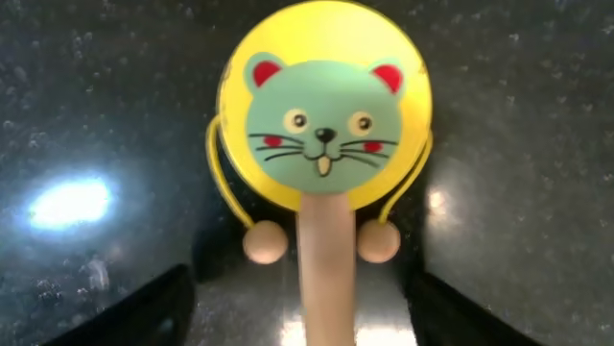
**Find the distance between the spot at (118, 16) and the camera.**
Roughly 8 cm

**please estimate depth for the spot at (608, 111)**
Roughly 8 cm

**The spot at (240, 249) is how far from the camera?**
Roughly 10 cm

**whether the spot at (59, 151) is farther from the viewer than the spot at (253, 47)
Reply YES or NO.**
YES

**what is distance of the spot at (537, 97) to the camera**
Roughly 8 cm

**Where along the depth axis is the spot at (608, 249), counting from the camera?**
Roughly 9 cm

